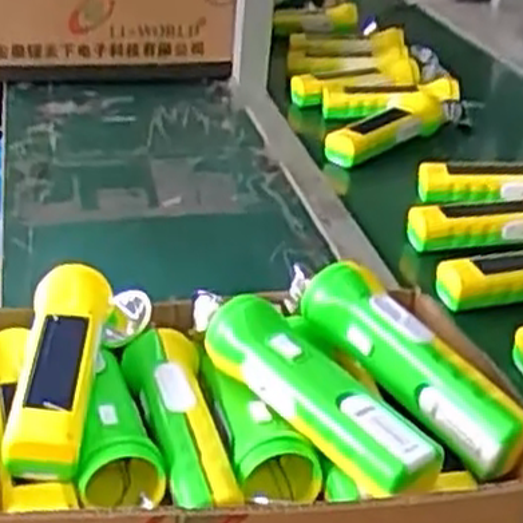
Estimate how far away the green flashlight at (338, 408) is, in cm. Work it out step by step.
Endpoints: (218, 307), (430, 486)
Actual size ≈ 16.5 cm
Apparent size = sqrt((430 - 218)^2 + (486 - 307)^2) = 277 px
Focal length ≈ 940 px
Distance from the camera = focal length * actual size / apparent size = 940 * 16.5 / 277 = 56.0 cm
